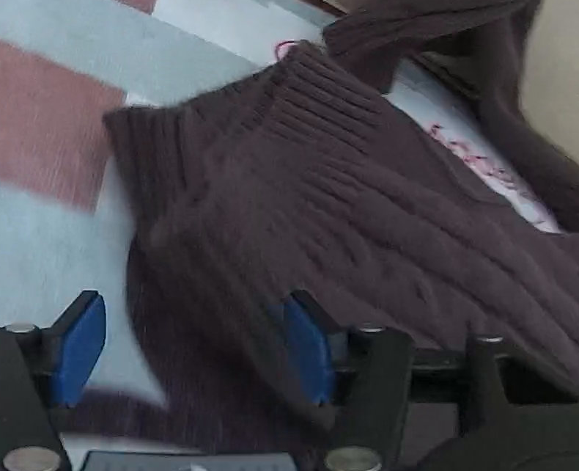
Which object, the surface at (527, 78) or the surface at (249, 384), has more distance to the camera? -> surface at (527, 78)
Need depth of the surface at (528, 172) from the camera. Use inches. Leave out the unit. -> 17.8
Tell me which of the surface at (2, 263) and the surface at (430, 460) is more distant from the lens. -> surface at (2, 263)
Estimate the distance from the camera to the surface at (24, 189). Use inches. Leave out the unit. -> 7.5
